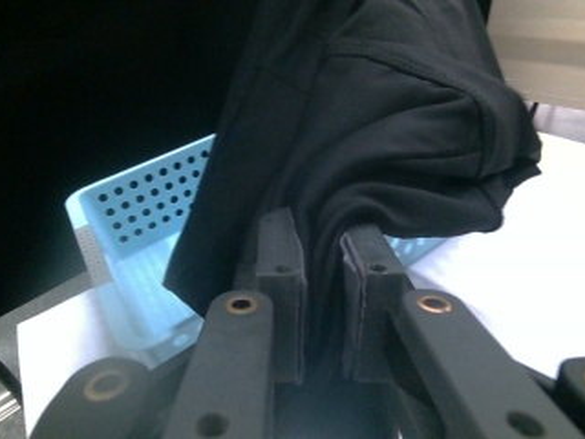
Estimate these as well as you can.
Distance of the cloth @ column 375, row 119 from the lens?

~11cm

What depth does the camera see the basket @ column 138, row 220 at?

~38cm

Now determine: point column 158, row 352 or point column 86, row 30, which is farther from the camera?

Point column 86, row 30

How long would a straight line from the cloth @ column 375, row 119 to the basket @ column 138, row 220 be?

~33cm

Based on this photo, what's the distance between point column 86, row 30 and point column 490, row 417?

~107cm

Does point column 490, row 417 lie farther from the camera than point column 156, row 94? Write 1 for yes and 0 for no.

0

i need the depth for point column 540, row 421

~5cm

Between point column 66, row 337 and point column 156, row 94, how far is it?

~84cm

